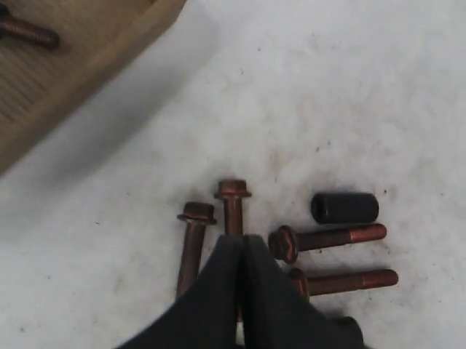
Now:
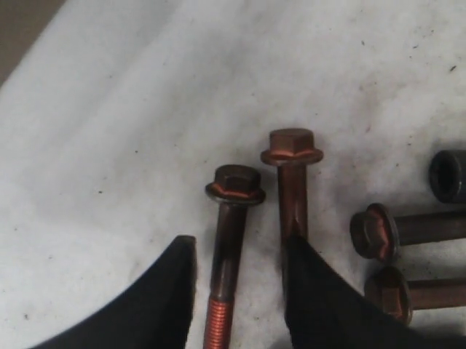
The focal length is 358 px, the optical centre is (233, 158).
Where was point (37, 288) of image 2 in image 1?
[35, 303]
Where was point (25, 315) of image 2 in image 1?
[22, 329]
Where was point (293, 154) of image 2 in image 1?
[235, 191]
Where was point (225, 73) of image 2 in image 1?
[190, 144]
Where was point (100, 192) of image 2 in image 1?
[97, 223]
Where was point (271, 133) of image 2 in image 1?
[219, 181]
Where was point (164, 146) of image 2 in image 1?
[148, 189]
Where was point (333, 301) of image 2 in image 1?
on the gripper
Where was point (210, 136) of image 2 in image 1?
[179, 183]
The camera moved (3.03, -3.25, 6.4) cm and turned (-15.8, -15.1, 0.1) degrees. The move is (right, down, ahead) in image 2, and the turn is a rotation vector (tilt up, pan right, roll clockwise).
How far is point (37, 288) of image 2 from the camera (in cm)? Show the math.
In image 1: (35, 303)
Lens distortion: small
With the camera's turn undone = (35, 303) rotated by (15.8, 15.1, -0.1) degrees = (154, 189)
Disparity in x = 154 - 37 = 117 px
Pixels from centre = 154 - 233 = -79 px
Depth = (focal length * move right - pixels from centre * move ahead) / disparity = (358 * 3.03 - (-79) * 6.4) / 117 = (1084.74 - (-505.6)) / 117 = 1590.34 / 117 = 13.6 cm
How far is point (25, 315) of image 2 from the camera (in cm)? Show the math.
In image 1: (22, 329)
Lens distortion: small
With the camera's turn undone = (22, 329) rotated by (15.8, 15.1, -0.1) degrees = (146, 208)
Disparity in x = 146 - 25 = 121 px
Pixels from centre = 146 - 233 = -87 px
Depth = (focal length * move right - pixels from centre * move ahead) / disparity = (358 * 3.03 - (-87) * 6.4) / 121 = (1084.74 - (-556.8)) / 121 = 1641.54 / 121 = 13.6 cm
